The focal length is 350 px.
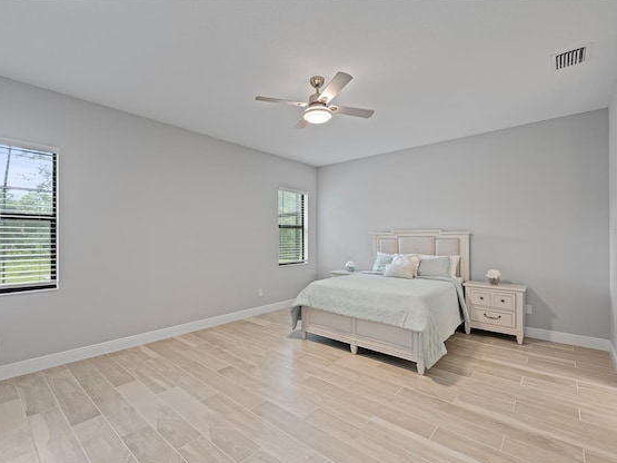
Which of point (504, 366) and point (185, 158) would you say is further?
point (185, 158)

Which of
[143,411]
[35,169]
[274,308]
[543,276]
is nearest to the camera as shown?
[143,411]

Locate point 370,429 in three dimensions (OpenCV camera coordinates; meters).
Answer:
(0.43, 1.37, 2.41)

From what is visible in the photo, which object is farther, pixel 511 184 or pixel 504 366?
pixel 511 184

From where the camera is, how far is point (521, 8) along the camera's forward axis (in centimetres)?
232

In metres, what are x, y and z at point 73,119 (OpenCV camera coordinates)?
(-2.40, -1.14, 3.46)

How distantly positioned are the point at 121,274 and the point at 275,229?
2.52 m

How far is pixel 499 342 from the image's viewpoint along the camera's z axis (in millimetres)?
4158

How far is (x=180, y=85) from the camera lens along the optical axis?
10.6ft

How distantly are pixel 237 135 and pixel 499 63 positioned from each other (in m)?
3.08

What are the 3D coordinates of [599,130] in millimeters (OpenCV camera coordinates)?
(3222, -1115, 3948)

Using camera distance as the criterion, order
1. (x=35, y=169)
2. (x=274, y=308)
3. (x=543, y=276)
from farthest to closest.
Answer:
(x=274, y=308) > (x=543, y=276) > (x=35, y=169)

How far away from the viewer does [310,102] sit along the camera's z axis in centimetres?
295

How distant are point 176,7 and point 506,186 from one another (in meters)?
4.23

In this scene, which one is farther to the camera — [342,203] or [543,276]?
[342,203]

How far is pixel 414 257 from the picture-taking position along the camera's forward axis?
4759 mm

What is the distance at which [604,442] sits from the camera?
2.31 metres

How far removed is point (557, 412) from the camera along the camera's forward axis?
2644mm

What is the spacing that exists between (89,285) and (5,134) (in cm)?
160

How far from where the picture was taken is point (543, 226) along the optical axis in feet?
14.1

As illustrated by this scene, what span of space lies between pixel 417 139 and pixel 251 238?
9.29ft

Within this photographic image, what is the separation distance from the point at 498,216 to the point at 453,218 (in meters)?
0.58

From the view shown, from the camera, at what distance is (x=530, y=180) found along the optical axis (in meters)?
4.39
